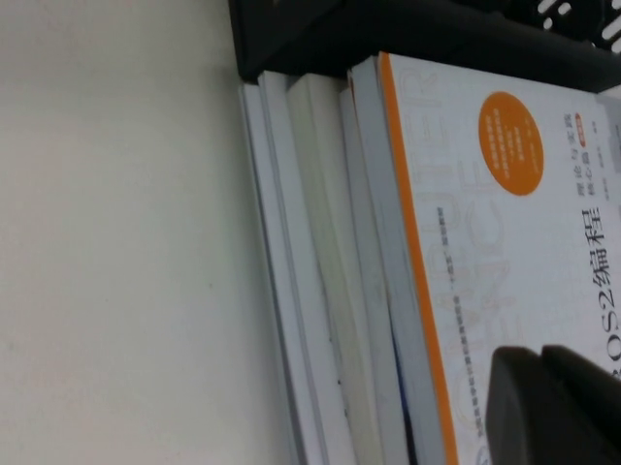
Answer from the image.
what is distance of pixel (22,294) to the camera
Give it in millimetres. Digits only.
234
Say the depth of pixel (82,383). Give it in millimetres. Digits only.
241
distance camera pixel (58,438)
Give it in millimetres. Digits only.
231
how far away is pixel (512,54) from pixel (58,438)
Give it in millimetres. Digits only.
281
Find the distance between pixel (512,54) and the camera. Give it in millimetres. Digits only.
310
Is pixel (177,214) located more distant from the camera compared to pixel (55,374)?
Yes
Checking: how far is pixel (417,426) from my camera right now, in millimetres? Digits only.
258
What's the spatial distance between pixel (417,426) and pixel (22,294), in millimetres? Digits only.
174
